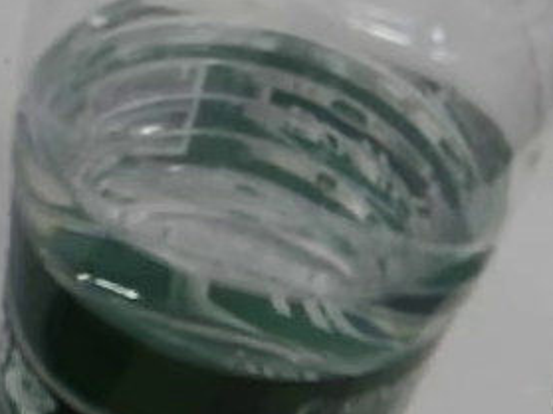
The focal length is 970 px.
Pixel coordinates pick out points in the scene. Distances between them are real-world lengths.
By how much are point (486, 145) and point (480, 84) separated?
35 mm

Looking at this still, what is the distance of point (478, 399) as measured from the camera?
21.8cm

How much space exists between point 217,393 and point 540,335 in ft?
0.483

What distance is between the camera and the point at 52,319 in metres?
0.113

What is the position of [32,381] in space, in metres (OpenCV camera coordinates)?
(-0.030, 0.022, 0.122)

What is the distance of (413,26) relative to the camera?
1.098 ft

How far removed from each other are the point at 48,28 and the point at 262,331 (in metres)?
0.201

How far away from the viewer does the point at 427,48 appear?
32.7cm

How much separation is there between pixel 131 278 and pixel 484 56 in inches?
9.71

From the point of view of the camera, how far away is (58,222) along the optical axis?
11.2 cm

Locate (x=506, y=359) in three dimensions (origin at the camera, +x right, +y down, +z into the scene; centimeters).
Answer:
(5.3, 3.5, 23.0)

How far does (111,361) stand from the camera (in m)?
0.110

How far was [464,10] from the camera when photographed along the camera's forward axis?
0.352 m

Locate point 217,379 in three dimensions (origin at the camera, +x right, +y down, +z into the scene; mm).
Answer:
(-7, 19, 107)

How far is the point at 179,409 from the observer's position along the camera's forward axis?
11.1 cm

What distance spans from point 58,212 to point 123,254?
10 millimetres

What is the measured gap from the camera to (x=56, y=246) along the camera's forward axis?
0.364 feet
